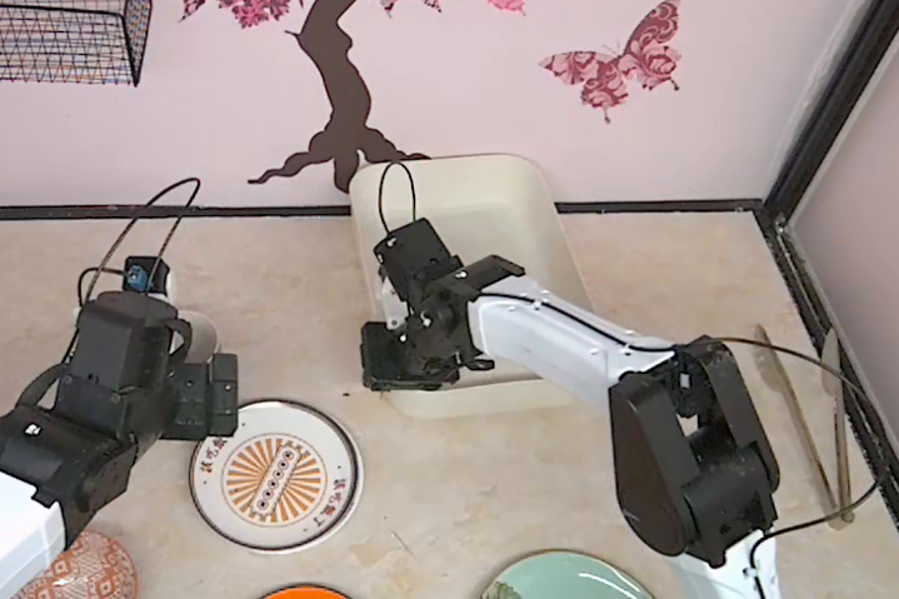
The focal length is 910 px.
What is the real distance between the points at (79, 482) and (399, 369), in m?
0.449
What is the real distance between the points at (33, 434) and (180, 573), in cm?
40.9
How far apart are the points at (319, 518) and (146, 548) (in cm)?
18.1
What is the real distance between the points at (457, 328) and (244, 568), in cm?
34.6
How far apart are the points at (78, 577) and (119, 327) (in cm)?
38.6
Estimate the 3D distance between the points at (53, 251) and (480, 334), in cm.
66.2
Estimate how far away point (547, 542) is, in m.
0.930
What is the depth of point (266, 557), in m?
0.928
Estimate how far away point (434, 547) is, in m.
0.938
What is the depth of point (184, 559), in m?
0.931
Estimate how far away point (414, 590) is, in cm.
90.8
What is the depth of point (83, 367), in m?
0.600
